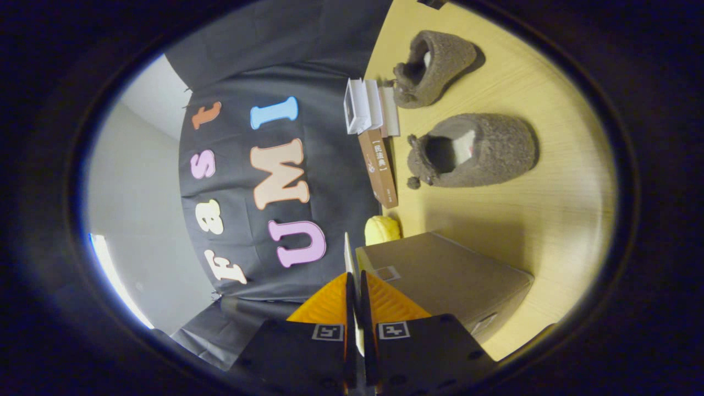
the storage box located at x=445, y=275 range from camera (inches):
7
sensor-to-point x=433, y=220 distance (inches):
14
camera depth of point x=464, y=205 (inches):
10
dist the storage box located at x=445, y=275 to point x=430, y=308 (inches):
3
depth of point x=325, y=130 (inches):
34
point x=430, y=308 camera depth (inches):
5
